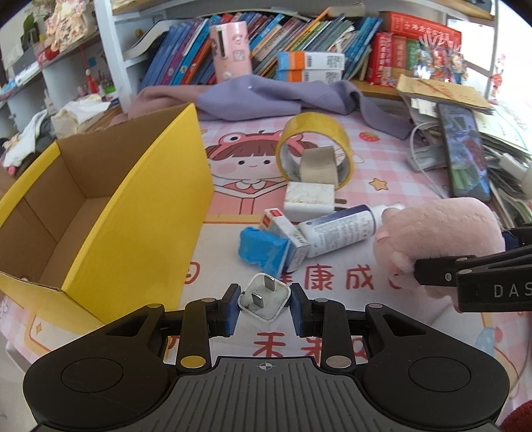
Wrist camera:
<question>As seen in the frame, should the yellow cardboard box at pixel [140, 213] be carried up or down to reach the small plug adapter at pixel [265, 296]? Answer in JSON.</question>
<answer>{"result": "down"}</answer>
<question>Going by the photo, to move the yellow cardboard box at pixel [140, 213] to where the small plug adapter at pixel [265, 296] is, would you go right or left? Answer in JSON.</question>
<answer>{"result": "right"}</answer>
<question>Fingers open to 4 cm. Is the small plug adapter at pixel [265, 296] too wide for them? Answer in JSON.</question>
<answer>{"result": false}</answer>
